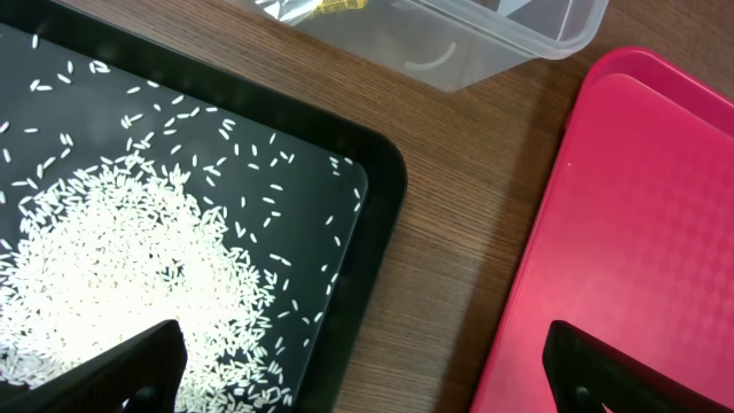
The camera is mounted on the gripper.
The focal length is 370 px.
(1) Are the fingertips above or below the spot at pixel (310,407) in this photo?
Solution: In the photo, the fingertips are above the spot at pixel (310,407).
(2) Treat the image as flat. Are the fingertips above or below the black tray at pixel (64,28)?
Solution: In the image, the fingertips are below the black tray at pixel (64,28).
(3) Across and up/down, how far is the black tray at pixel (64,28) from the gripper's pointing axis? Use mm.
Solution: It's 140 millimeters left and 72 millimeters up in the gripper's frame.
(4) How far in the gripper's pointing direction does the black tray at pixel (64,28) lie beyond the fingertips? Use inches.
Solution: Around 4.7 inches forward.
